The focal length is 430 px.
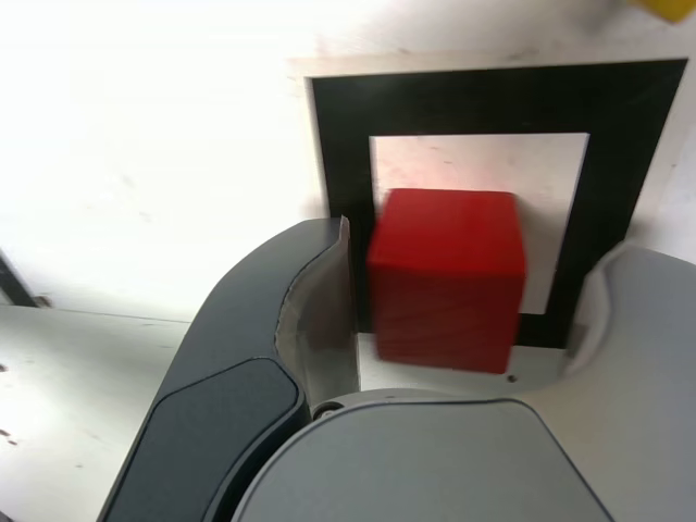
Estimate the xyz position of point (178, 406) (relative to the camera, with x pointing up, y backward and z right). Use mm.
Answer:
(-24, -69, -27)

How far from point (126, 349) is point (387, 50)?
20.9 centimetres

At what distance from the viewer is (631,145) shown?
0.386ft

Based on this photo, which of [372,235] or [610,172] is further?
[372,235]

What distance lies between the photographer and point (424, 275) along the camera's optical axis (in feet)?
0.362

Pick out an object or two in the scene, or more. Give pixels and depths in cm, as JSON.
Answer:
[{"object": "red cube", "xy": [446, 276], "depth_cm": 10.9}]

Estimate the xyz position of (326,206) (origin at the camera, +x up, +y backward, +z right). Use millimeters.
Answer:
(20, -151, -6)

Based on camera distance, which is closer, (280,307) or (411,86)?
(280,307)

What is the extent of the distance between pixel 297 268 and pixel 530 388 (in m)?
0.140

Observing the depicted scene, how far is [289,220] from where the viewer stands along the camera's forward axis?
0.158 meters

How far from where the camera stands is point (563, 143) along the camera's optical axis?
12.1cm

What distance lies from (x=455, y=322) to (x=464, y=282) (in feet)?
0.041

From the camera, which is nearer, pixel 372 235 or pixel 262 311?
pixel 262 311

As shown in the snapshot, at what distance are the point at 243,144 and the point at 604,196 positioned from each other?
0.116m

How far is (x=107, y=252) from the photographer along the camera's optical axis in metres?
0.190

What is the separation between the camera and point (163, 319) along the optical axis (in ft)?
0.692

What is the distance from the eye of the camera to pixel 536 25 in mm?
105

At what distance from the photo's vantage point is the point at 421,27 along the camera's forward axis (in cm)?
11.1
